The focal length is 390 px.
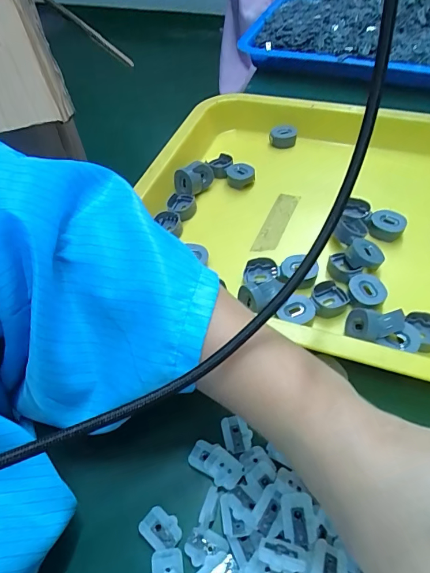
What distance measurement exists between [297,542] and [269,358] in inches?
3.68

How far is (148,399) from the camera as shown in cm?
15.6

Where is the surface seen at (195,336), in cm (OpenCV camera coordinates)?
(-0.9, 2.4, 18.3)

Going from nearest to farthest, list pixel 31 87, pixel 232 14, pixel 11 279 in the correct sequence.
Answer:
pixel 11 279 < pixel 31 87 < pixel 232 14

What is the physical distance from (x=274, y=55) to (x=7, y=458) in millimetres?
553

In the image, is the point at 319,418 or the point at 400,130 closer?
the point at 319,418

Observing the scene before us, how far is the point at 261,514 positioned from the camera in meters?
0.19

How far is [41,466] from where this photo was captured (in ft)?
0.61

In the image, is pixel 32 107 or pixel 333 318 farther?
pixel 32 107

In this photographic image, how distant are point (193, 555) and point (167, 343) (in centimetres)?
11.5

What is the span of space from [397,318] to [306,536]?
0.467ft

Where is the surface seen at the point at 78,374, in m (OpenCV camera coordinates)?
(-0.073, 0.047, 0.207)

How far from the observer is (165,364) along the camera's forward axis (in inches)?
7.35

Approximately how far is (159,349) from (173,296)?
26 mm

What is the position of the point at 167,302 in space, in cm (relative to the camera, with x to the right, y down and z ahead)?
(-2.3, 0.8, 18.9)

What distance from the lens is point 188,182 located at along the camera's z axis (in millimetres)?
369

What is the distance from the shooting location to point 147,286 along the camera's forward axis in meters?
0.19

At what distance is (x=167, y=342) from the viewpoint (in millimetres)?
185

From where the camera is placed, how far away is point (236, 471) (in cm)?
22.2

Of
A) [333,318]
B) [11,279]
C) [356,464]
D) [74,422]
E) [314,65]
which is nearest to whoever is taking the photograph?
[356,464]

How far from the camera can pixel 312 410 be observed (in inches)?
6.22

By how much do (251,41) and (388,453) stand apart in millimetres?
567
